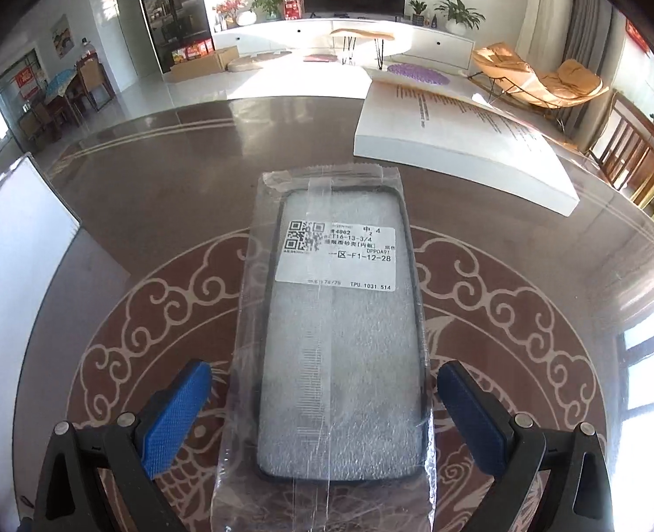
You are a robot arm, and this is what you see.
Tell me how much more distant the spot at pixel column 365, row 151 is than the spot at pixel column 200, row 271. [centimeters] Leave out the unit.
4.3
What distance is there between the spot at pixel column 157, row 304 and the spot at pixel column 365, row 151? [centimeters] Leave out the unit.
17.8
What's the distance to the spot at pixel column 435, row 261 from the camera position? [centimeters] Leave out the unit.
14.7
Depth reading at the spot at pixel column 485, row 167? [centimeters] Leave out the unit.
17.2
